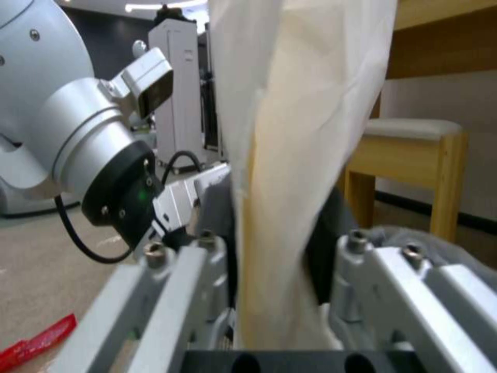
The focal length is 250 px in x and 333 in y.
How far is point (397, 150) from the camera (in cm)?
89.1
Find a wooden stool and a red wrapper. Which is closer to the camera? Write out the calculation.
Wooden stool: at (409, 151), depth ~ 86.1 cm
Red wrapper: at (37, 339), depth ~ 71.6 cm
Comparison: 71.6 < 86.1
Closer: red wrapper
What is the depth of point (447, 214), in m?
0.73
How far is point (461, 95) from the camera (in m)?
1.20
